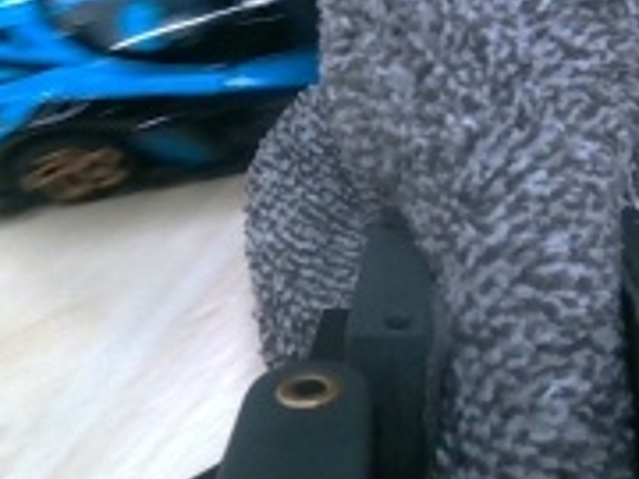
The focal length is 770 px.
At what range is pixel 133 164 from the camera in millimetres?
156

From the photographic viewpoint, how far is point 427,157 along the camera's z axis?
0.084 m

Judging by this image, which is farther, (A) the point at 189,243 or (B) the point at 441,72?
(A) the point at 189,243

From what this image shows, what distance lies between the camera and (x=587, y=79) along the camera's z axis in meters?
0.077

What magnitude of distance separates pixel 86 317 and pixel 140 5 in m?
0.061

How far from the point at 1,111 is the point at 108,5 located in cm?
2.9

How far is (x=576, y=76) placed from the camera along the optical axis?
3.02 inches

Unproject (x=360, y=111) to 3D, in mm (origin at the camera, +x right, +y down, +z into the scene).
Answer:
(5, -15, 93)

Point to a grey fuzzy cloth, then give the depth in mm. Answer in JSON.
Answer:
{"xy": [537, 150], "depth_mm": 75}

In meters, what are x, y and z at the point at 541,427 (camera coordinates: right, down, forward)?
(0.020, 0.017, 0.067)

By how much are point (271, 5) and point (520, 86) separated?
0.083m

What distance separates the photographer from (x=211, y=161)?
162 millimetres

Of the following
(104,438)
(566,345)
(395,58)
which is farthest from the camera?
(104,438)

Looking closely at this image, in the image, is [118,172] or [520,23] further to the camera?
[118,172]

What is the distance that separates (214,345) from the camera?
151 millimetres

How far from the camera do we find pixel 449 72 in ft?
0.273

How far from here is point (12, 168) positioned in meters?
0.149
